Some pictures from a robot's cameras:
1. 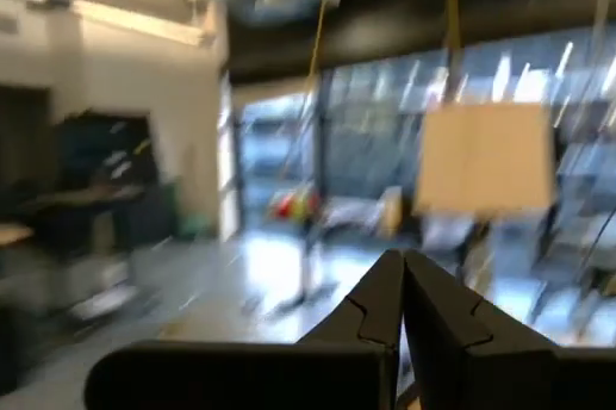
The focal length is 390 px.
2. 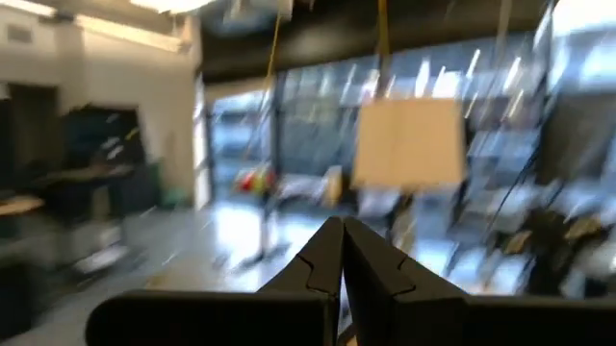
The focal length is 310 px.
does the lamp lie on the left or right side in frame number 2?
right
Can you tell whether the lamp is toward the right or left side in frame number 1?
right
